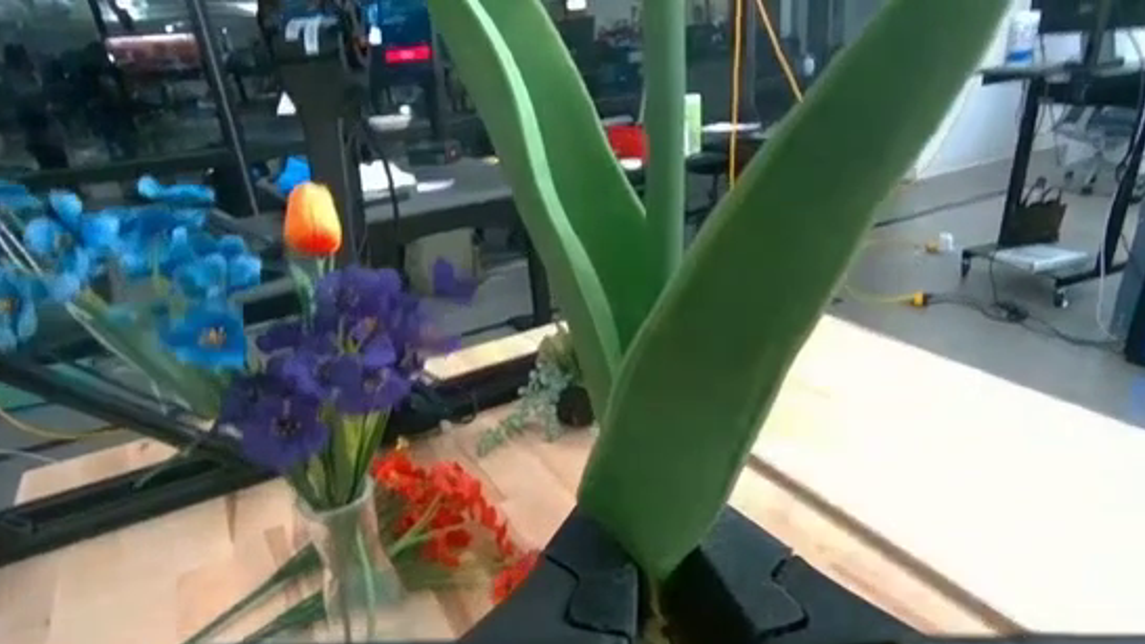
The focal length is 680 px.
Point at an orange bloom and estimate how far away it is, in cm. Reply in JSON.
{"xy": [311, 208], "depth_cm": 41.6}
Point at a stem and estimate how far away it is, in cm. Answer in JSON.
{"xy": [670, 191], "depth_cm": 10.0}
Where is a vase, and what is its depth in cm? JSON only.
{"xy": [361, 586], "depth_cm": 42.3}
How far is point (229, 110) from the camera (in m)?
3.088
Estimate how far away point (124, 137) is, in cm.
296.6
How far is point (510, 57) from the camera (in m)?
0.097
